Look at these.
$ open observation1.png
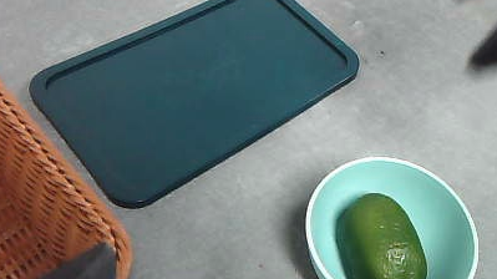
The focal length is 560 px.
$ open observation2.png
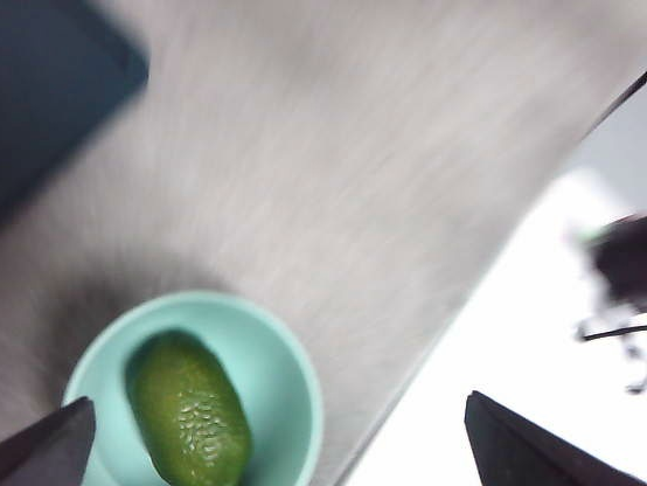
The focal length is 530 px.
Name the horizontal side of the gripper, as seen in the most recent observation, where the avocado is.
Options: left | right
left

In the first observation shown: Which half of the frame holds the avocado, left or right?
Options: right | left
right

